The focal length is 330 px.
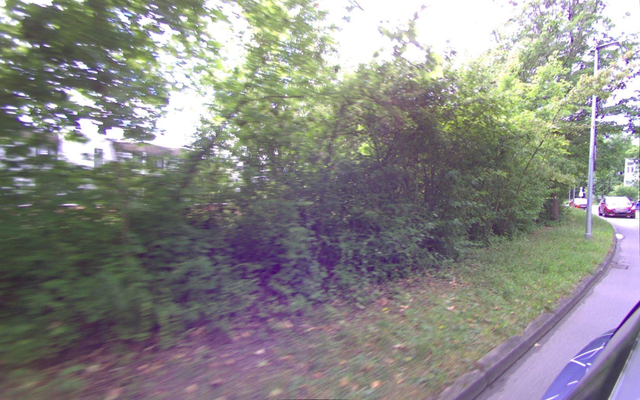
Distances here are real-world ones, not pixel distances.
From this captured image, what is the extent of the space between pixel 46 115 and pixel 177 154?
3.54 ft

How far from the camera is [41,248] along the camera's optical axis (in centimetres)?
248

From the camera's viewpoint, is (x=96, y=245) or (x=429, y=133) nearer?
(x=96, y=245)

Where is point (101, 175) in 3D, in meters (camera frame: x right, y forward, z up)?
(-1.98, 3.05, 0.18)

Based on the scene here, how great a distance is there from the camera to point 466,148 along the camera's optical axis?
6962mm

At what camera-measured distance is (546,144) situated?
10079 millimetres

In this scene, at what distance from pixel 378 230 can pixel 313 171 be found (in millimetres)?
1431

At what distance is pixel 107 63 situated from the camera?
6.87 feet

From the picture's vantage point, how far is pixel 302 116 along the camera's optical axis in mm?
4739

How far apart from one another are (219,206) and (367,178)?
7.68 feet

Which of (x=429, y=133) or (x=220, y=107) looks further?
(x=429, y=133)

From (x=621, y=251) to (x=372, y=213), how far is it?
8.83m

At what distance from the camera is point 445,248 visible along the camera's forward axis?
6.79m

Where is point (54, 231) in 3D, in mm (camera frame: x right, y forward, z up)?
(-2310, 2921, -296)

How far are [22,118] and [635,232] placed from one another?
20316mm

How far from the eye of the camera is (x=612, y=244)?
9.54 m

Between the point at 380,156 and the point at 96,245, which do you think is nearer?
the point at 96,245

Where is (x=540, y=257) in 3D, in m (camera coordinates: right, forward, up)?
(4.53, 6.65, -1.19)

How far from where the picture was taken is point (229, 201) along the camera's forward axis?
4050mm

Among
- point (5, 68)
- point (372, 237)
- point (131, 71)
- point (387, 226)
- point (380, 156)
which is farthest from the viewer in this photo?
point (380, 156)

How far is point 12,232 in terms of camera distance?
96.1 inches

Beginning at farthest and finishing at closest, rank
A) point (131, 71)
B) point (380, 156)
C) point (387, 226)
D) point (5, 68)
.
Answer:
point (380, 156), point (387, 226), point (5, 68), point (131, 71)

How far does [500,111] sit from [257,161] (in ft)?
21.7
